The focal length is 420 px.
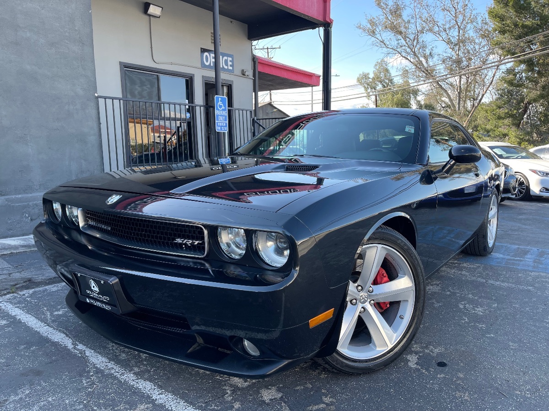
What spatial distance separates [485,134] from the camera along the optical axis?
30.0 m

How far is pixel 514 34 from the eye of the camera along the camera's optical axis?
24.7 metres

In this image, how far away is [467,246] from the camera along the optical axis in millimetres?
4387

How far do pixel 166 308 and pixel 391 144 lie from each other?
199cm

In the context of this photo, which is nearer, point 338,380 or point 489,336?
point 338,380

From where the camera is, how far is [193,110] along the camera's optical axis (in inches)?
329

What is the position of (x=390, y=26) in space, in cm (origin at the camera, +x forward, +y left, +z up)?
(3116, -853, 1325)

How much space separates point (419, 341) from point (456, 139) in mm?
2047

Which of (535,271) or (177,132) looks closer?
(535,271)

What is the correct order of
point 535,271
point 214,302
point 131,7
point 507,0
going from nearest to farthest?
point 214,302
point 535,271
point 131,7
point 507,0

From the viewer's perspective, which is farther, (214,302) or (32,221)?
(32,221)

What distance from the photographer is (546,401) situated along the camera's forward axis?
6.40 ft

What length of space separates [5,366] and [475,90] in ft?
116

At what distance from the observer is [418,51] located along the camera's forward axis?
3216 centimetres

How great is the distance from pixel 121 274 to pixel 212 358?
53cm

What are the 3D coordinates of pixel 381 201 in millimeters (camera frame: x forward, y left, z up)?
(2135, -540, 20)

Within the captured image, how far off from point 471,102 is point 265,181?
34.8 metres

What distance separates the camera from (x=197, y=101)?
8.66m

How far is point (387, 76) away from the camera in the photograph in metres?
50.5

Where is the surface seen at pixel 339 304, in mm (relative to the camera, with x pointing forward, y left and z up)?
(1814, -280, -428)

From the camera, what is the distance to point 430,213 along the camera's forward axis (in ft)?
8.69

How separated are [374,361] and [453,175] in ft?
5.37

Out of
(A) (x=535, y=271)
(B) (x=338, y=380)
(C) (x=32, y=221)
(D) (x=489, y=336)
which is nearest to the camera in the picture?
(B) (x=338, y=380)
